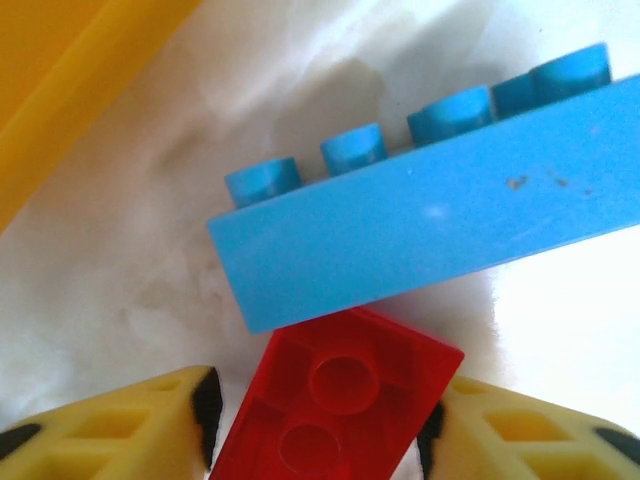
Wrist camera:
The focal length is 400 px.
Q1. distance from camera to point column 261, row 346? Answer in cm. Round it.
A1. 10

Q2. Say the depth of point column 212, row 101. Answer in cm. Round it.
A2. 8

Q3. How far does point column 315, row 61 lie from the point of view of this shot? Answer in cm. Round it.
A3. 8

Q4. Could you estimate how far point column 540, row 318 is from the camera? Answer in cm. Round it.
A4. 9

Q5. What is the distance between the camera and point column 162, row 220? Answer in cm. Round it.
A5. 9

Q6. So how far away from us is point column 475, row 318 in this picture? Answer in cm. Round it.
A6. 9

